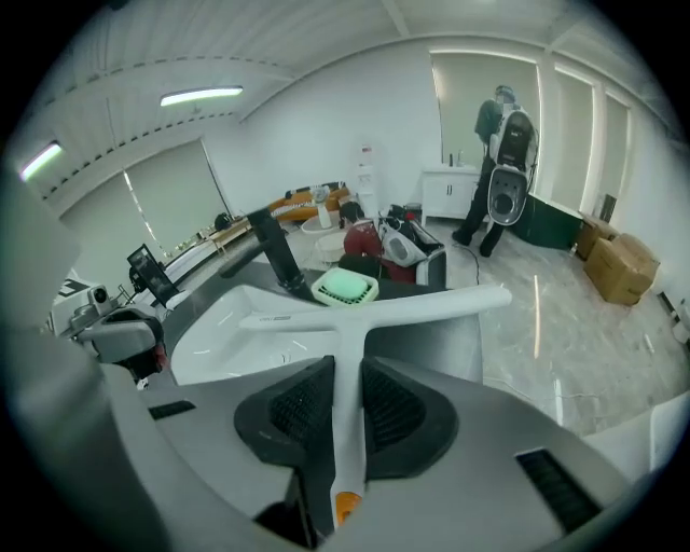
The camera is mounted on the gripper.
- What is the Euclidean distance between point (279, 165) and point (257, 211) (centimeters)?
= 392
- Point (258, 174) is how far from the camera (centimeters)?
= 345
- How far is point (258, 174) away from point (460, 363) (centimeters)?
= 492
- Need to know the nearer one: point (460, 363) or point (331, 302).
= point (460, 363)
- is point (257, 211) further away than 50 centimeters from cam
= No.
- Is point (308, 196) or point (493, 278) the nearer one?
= point (493, 278)
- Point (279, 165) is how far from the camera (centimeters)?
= 309
